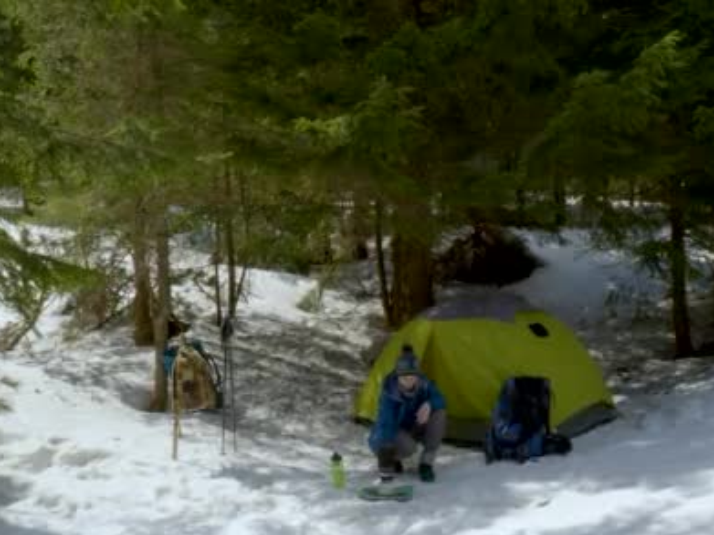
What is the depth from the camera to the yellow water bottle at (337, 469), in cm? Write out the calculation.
Edge pixels: (333, 451), (340, 488)
Physical size across the line of sight: about 32.5 cm
Size in the image = sqrt((340 - 333)^2 + (488 - 451)^2) = 38 px
Focal length: about 810 px
Depth = focal length * physical size / size in the image = 810 * 32.5 / 38 = 692.8 cm
